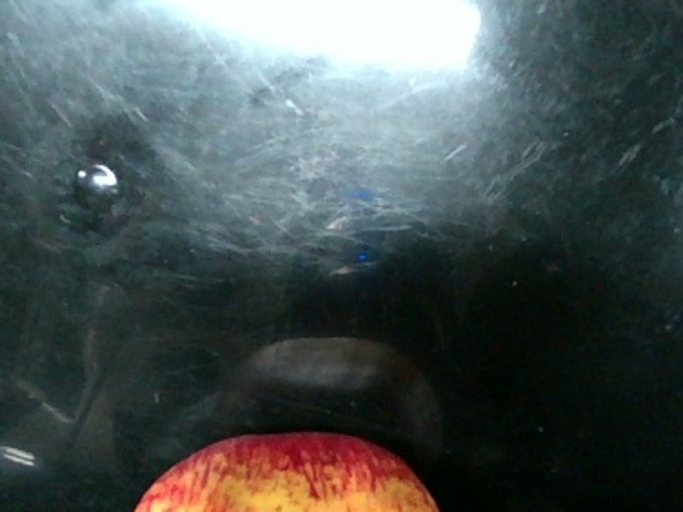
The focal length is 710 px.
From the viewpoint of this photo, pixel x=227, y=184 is 14.4 cm away.
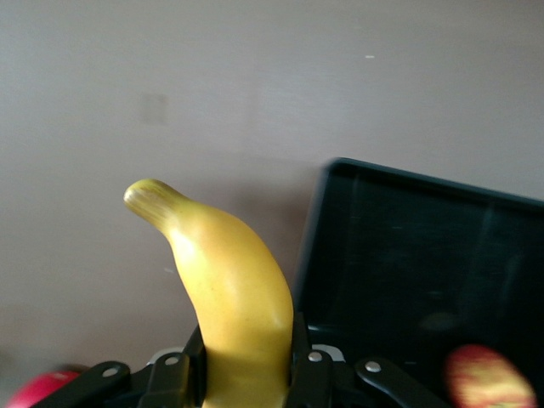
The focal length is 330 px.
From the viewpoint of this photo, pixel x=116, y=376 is 10.5 cm away.
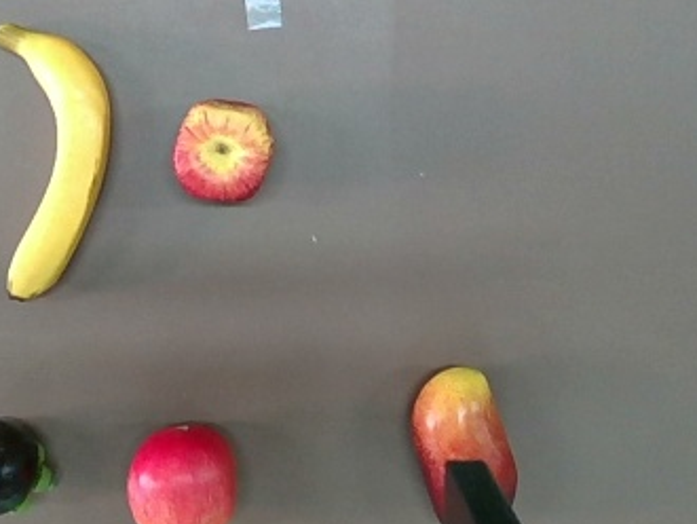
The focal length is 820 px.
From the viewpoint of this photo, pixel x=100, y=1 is 54.4 cm away.
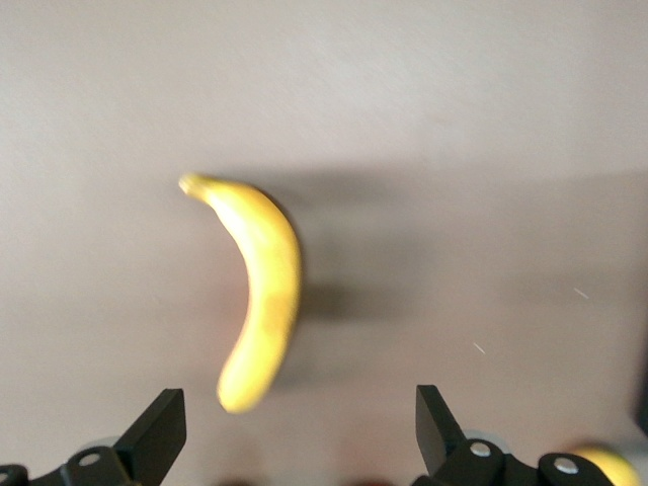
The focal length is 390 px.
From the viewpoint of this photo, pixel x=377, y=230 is 29.9 cm away.
